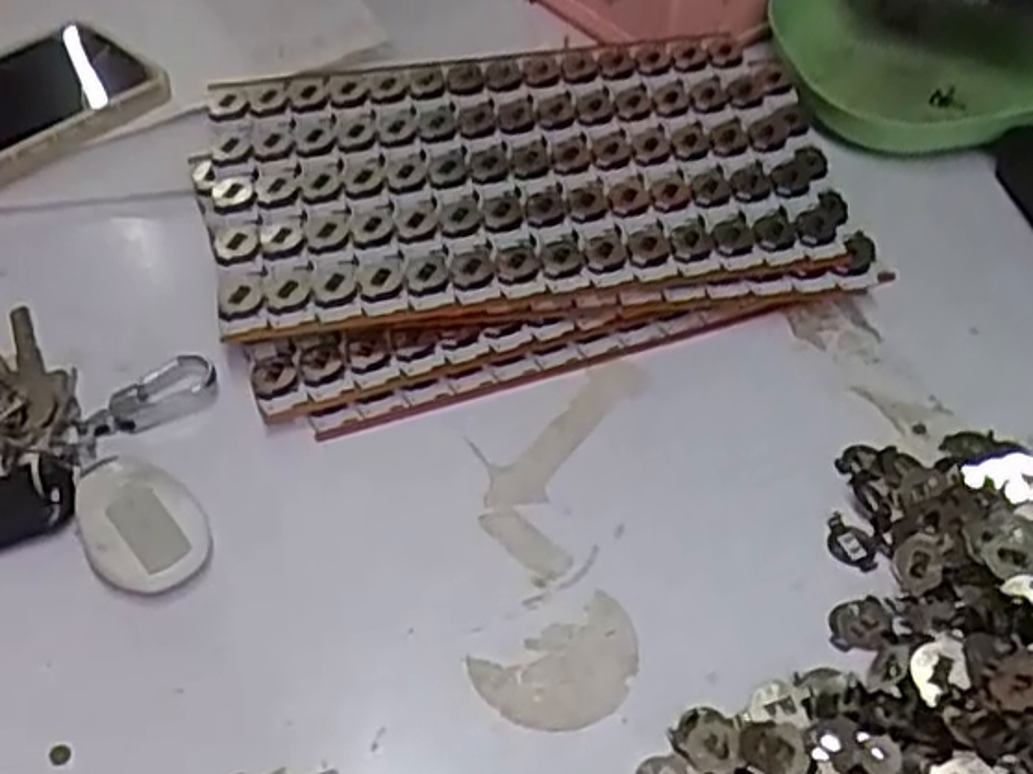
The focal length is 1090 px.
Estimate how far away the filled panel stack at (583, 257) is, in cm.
46.7
